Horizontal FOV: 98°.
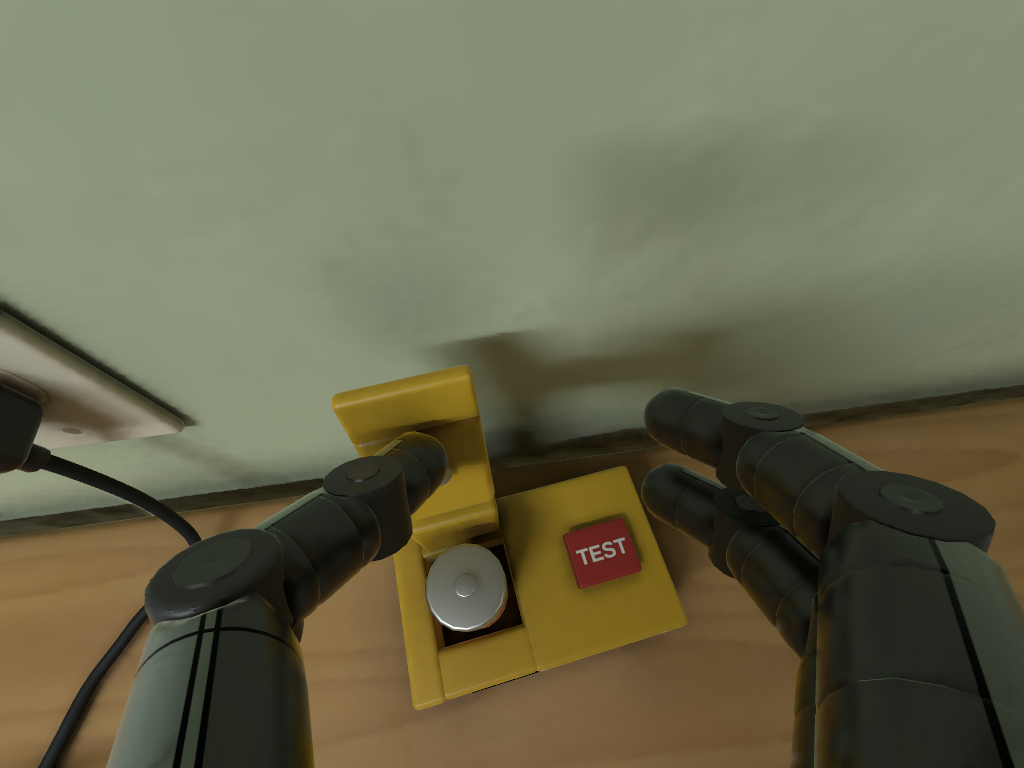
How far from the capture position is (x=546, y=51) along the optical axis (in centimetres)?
9.3

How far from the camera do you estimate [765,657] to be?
233 millimetres

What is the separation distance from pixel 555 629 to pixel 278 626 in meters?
0.17

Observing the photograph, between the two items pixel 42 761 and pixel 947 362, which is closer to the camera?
pixel 42 761

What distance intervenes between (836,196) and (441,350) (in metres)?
0.15

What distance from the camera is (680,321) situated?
19.1cm

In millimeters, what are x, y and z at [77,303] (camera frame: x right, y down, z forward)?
(-132, -25, 135)

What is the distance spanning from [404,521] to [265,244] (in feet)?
0.29

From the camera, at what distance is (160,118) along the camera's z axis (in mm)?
93

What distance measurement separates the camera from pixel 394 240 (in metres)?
0.13

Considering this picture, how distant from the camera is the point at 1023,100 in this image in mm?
119

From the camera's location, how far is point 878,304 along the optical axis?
7.96 inches

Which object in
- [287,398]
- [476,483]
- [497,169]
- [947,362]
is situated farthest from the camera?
[947,362]

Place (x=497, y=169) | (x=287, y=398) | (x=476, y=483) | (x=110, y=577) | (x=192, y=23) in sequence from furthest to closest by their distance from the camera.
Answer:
(x=110, y=577), (x=287, y=398), (x=476, y=483), (x=497, y=169), (x=192, y=23)

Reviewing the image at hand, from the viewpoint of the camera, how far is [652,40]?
9.4 centimetres

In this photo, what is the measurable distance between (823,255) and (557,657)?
19.9 centimetres

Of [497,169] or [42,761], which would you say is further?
[42,761]

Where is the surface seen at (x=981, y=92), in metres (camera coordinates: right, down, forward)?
(0.122, -0.076, 0.115)

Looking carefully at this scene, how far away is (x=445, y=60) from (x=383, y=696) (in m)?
0.27

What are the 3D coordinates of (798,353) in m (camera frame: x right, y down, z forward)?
(0.152, -0.016, 0.235)

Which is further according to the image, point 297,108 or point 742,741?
point 742,741

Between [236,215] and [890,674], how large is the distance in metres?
0.15

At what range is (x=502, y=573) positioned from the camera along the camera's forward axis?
181 mm
